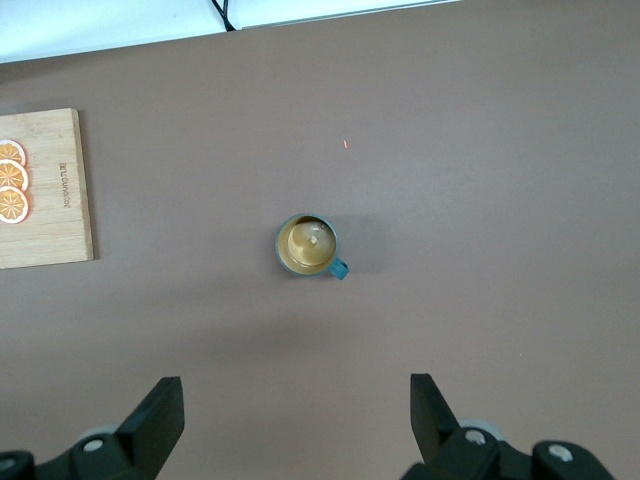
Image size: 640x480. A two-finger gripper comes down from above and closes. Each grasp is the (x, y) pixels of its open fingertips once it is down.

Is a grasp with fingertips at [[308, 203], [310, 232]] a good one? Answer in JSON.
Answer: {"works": true}

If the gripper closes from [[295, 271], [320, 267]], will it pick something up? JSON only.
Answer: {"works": false, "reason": "too_narrow"}

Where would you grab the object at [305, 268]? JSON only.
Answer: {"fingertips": [[330, 277], [336, 220]]}

